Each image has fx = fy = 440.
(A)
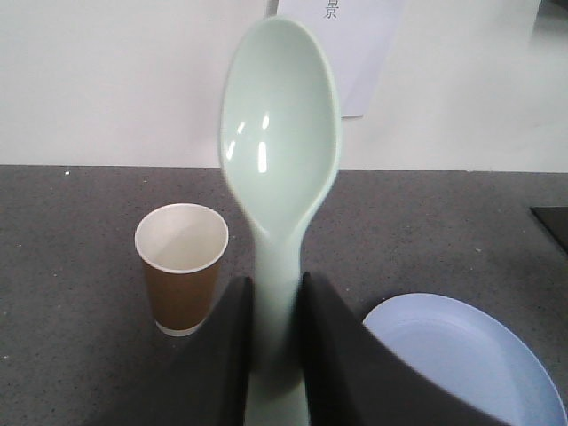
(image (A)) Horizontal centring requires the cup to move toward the right.
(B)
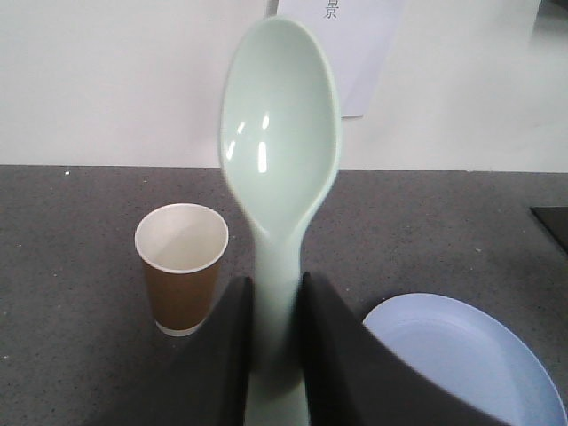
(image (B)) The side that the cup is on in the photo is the left.
